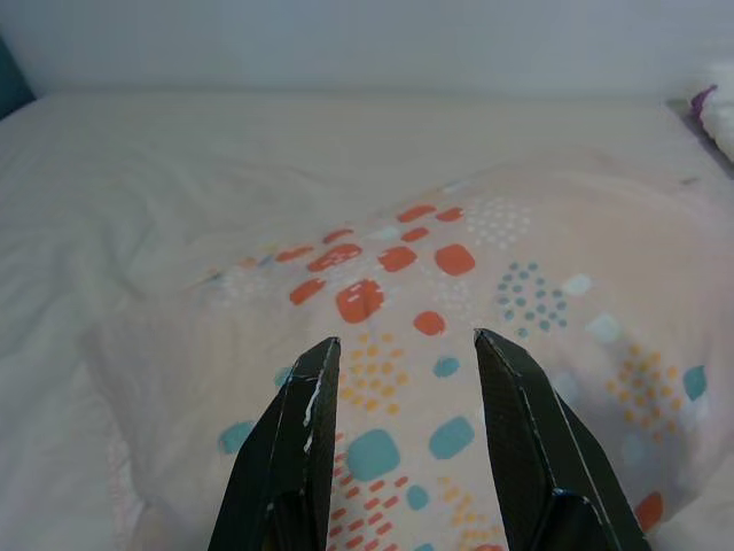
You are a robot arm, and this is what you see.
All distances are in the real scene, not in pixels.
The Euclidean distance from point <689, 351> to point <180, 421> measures 341 mm.
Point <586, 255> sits 349 mm from the camera.
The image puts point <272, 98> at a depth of 855 mm.
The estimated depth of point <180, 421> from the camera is 306 mm.
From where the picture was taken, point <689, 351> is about 312 mm away.
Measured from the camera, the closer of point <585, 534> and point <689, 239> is point <585, 534>.
